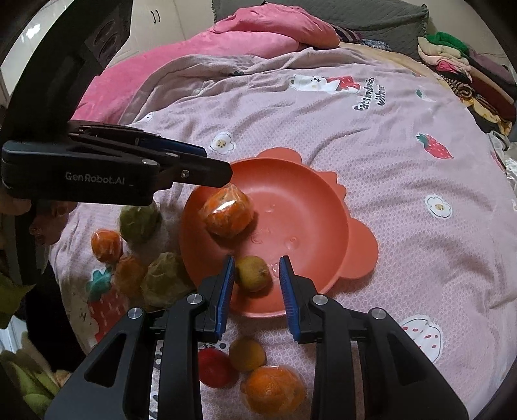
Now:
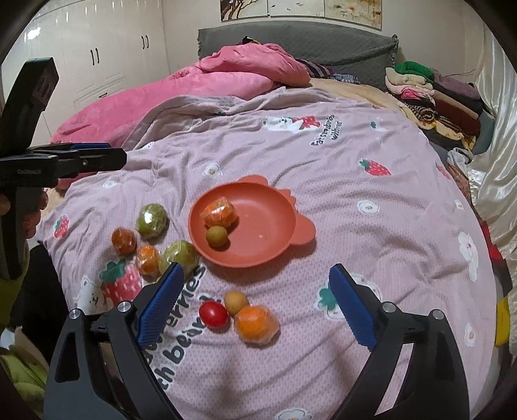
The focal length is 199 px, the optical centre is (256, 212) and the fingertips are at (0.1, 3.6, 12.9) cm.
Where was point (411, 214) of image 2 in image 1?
[481, 219]
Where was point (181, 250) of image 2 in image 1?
[167, 273]
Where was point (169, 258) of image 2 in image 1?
[150, 283]
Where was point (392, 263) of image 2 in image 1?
[459, 291]
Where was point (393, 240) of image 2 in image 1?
[466, 259]
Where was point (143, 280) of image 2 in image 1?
[127, 302]
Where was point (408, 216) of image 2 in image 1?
[479, 222]
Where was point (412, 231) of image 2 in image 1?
[485, 245]
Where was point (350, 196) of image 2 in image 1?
[416, 186]
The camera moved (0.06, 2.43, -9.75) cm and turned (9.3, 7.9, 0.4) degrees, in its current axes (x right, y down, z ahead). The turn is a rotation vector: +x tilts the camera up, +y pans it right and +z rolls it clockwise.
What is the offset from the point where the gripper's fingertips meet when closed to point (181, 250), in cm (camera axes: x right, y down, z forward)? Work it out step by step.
In image 1: (167, 273)
Lens distortion: large, but it mostly cancels out here
Corrected for the turn = (167, 273) rotated by (-9.3, -7.9, -0.4) degrees = (124, 318)
Parallax in y = 318 - 250 = 68 px
Pixels from centre = 318 - 212 = 106 px
Depth = (focal length * move down - pixels from centre * move ahead) / parallax = (199 * 2.43 - 106 * (-9.75)) / 68 = (483.57 - (-1033.5)) / 68 = 1517.07 / 68 = 22.3 cm
Right of the camera ~ -8.9 cm
Down from the camera ~ 4.5 cm
Offset = (right, down, depth) - fingertips = (-8.9, 4.5, 22.3) - (0.1, 3.6, 12.9) = (-9.0, 0.9, 9.4) cm
Between the fingers? no
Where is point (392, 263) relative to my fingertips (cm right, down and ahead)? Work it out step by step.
In image 1: (459, 291)
Lens distortion: too large to triangulate
Depth ~ 20.5 cm
Right of the camera ~ 17.5 cm
Down from the camera ~ 6.5 cm
Offset = (right, down, depth) - fingertips = (17.5, 6.5, 20.5) - (0.1, 3.6, 12.9) = (17.4, 2.9, 7.6) cm
Between the fingers? no
